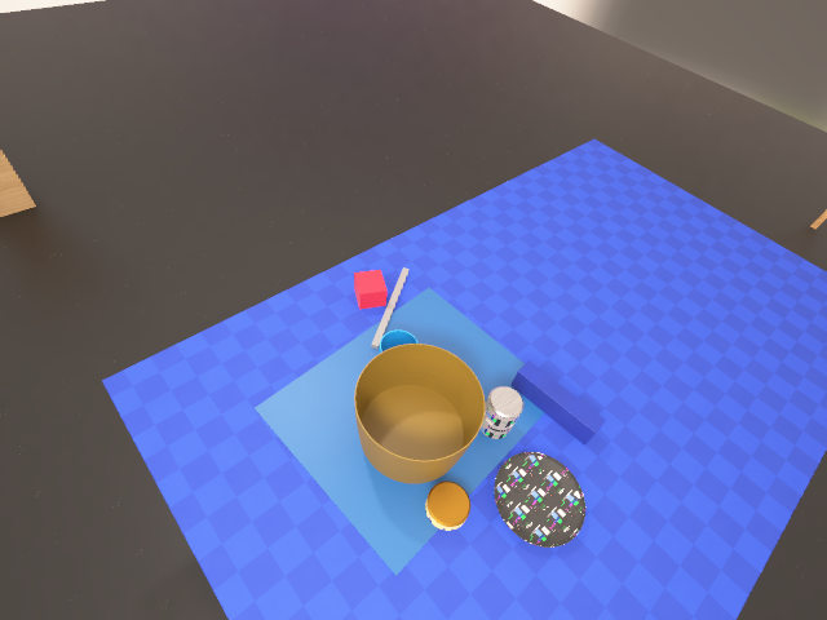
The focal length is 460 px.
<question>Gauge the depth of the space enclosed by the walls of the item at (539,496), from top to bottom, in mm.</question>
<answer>18</answer>
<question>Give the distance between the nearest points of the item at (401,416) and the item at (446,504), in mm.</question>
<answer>13</answer>
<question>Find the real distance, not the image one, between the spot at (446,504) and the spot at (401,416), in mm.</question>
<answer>214</answer>
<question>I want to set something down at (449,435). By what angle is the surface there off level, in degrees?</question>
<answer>0</answer>
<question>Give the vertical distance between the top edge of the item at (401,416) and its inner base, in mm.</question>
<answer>145</answer>
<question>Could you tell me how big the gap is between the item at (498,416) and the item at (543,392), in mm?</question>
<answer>74</answer>
